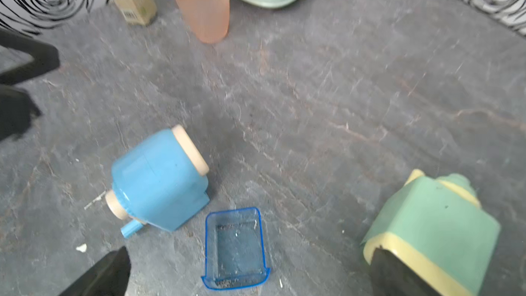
Moving forward 2 in along where it's aimed, does the hand stay short of the loose blue tray at 235,247? Return JSON.
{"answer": true}
How far sideways must you move the gripper to be aligned with the loose blue tray at 235,247? Use inches. Return JSON. Count right as positive.
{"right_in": -0.6}
